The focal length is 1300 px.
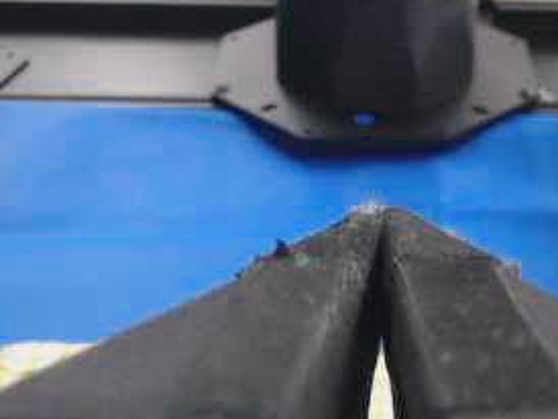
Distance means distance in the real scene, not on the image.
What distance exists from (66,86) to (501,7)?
12.23 inches

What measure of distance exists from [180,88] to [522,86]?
0.218 m

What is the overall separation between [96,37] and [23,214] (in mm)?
236

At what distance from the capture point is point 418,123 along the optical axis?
2.463ft

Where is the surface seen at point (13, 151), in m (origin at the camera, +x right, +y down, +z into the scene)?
(-0.153, -0.034, 0.760)

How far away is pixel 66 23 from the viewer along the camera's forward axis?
916mm

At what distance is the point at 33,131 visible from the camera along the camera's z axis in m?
0.778

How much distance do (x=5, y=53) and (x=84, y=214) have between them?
0.735ft

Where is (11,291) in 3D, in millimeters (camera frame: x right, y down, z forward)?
(-26, 8, 127)

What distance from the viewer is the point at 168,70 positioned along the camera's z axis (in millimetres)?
859

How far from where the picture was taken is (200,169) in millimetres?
740

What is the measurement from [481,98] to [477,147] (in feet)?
0.128

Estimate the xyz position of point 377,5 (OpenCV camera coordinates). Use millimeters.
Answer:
(55, -114, 718)

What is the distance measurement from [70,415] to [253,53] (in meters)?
0.768

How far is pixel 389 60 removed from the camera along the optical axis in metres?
0.738

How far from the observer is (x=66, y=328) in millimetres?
144

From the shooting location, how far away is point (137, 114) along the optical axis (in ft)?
2.610

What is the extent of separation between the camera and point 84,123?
78.6 centimetres

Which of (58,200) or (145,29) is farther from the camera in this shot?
(145,29)
